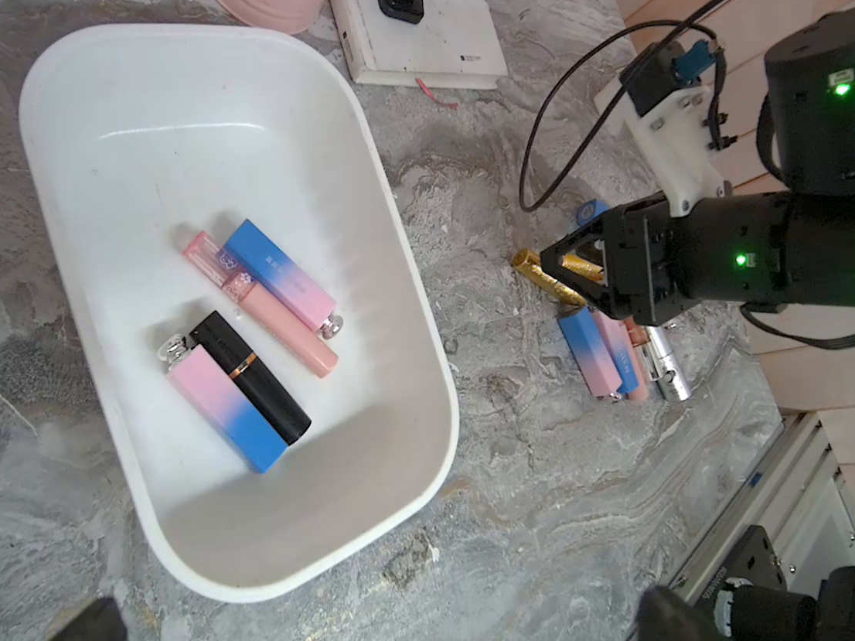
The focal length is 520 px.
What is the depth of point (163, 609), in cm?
25.2
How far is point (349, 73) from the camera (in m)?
0.375
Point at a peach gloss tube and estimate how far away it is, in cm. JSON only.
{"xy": [212, 260], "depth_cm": 28.3}
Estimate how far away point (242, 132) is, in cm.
31.8
